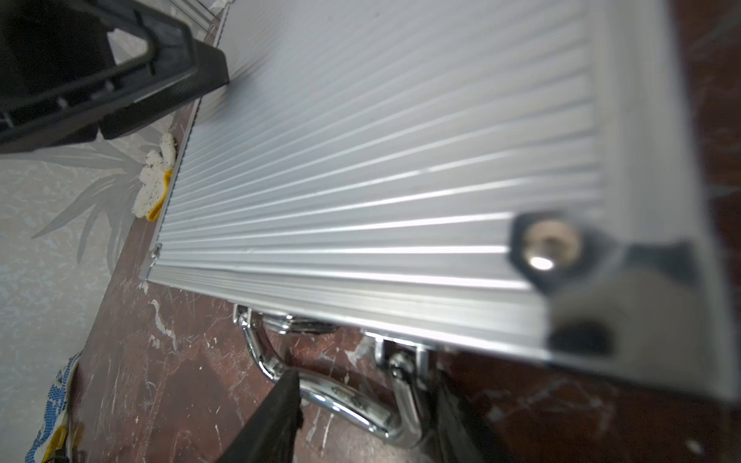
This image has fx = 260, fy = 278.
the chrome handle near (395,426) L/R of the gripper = right
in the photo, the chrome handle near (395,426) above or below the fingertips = below
